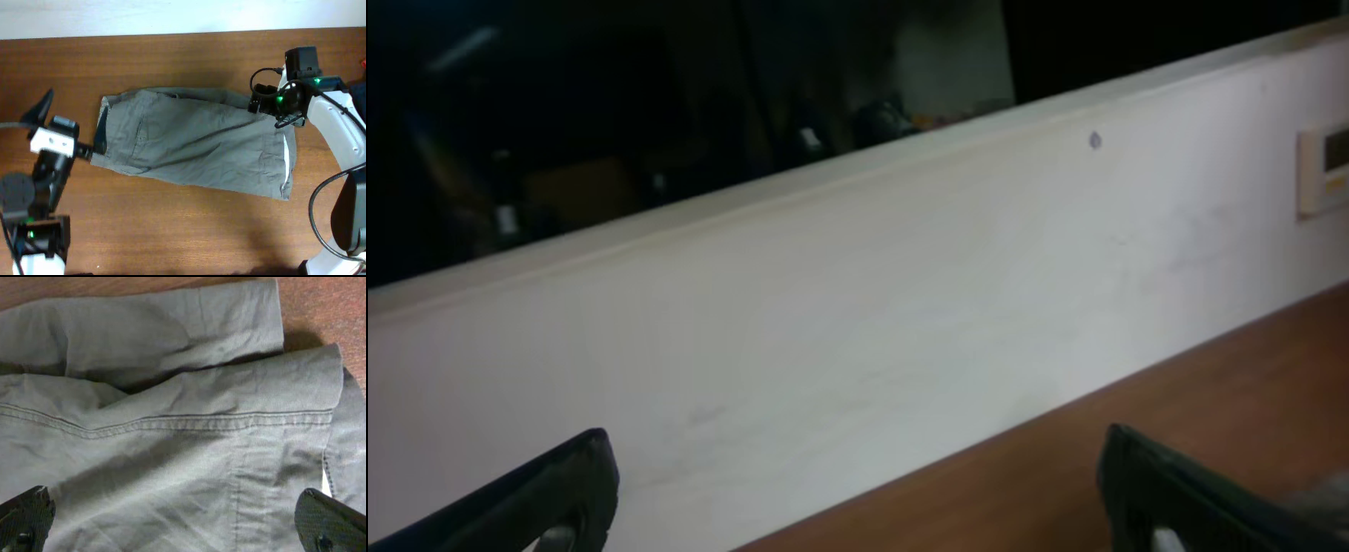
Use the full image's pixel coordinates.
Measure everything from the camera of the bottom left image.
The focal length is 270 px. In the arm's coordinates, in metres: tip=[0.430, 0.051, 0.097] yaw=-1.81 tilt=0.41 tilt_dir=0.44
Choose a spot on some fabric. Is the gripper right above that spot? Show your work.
Fabric: pixel (159, 420)
Where the gripper would land: (205, 445)
Offset right in the image ≈ -0.030 m
Offset up in the image ≈ 0.014 m
Image right, in the arm's axes = (cos(yaw), sin(yaw)) = (cos(-1.81), sin(-1.81)) = (-0.237, -0.972)
Image up, in the arm's axes = (-sin(yaw), cos(yaw)) = (0.972, -0.237)
Move = offset right × image right + offset up × image up = -0.030 × (-0.237, -0.972) + 0.014 × (0.972, -0.237) = (0.021, 0.026) m
Goal = tip + move = (0.430, 0.051) + (0.021, 0.026) = (0.451, 0.077) m
Distance to move = √(0.021² + 0.026²) = 0.033 m
Lined up (within 0.02 m)? 0.033 ≥ 0.02, so no
